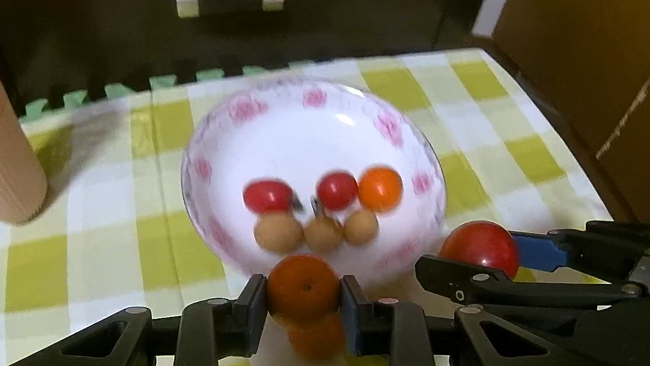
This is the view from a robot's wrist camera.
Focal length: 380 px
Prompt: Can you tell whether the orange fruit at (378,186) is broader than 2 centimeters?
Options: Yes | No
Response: Yes

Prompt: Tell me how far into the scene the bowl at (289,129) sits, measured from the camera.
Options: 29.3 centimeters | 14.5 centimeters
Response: 29.3 centimeters

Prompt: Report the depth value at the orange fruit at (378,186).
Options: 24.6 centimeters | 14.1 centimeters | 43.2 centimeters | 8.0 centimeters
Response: 24.6 centimeters

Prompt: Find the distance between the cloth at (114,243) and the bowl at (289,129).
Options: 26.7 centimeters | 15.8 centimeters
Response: 15.8 centimeters

